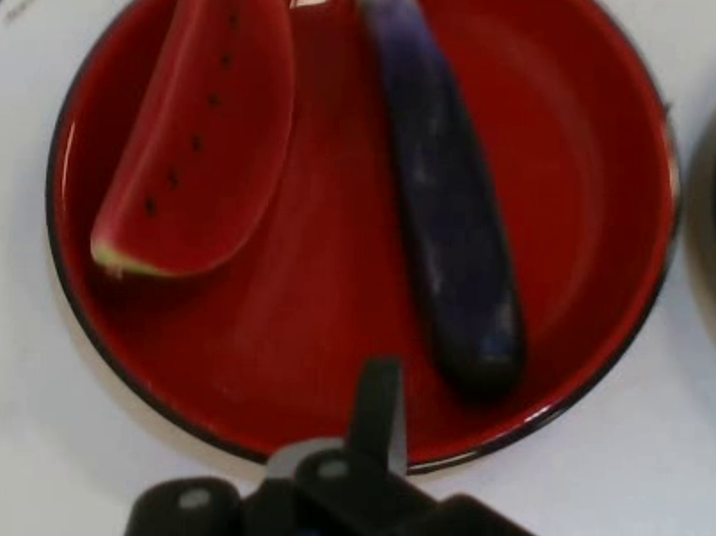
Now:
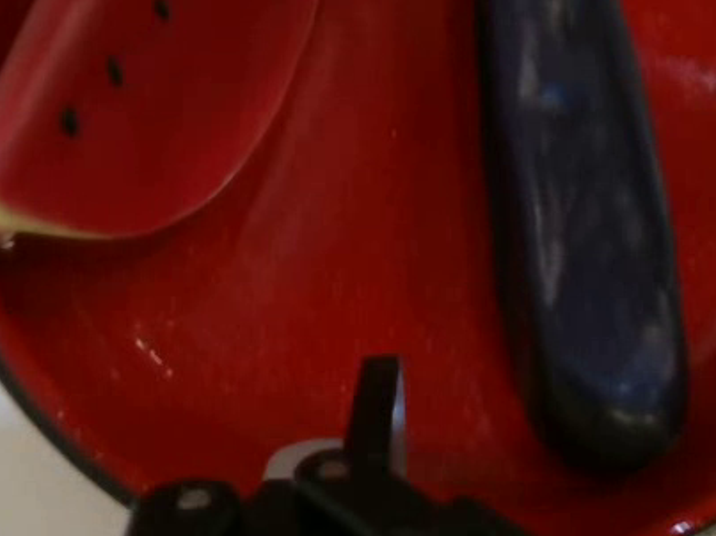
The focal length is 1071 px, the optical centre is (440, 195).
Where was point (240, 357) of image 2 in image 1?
[253, 362]
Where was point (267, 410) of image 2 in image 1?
[272, 392]
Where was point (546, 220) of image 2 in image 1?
[433, 250]
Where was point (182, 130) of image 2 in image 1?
[210, 216]
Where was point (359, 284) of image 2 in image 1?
[326, 311]
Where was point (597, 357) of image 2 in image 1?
[468, 327]
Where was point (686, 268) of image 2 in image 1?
[533, 284]
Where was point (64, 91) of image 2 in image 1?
[147, 191]
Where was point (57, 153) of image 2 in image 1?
[144, 226]
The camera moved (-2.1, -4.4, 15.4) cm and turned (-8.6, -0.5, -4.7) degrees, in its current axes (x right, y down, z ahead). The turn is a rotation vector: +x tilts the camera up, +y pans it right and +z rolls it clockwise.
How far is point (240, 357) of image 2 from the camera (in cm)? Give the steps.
Same point in image 1: (253, 362)
Lens distortion: small
With the camera's turn undone = (253, 362) rotated by (8.6, 0.5, 4.7) degrees = (258, 185)
Disparity in y = 185 - 357 = -172 px
Pixels from centre = 185 - 195 = -10 px
Depth = (focal length * move down - pixels from centre * move ahead) / disparity = (1071 * (-4.4) - (-10) * 15.4) / (-172) = (-4712.4 - (-154)) / (-172) = -4558.4 / (-172) = 26.5 cm
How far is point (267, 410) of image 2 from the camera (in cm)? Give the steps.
Same point in image 1: (272, 392)
Lens distortion: small
With the camera's turn undone = (272, 392) rotated by (8.6, 0.5, 4.7) degrees = (275, 215)
Disparity in y = 215 - 410 = -195 px
Pixels from centre = 215 - 195 = 20 px
Depth = (focal length * move down - pixels from centre * move ahead) / disparity = (1071 * (-4.4) - 20 * 15.4) / (-195) = (-4712.4 - 308) / (-195) = -5020.4 / (-195) = 25.7 cm
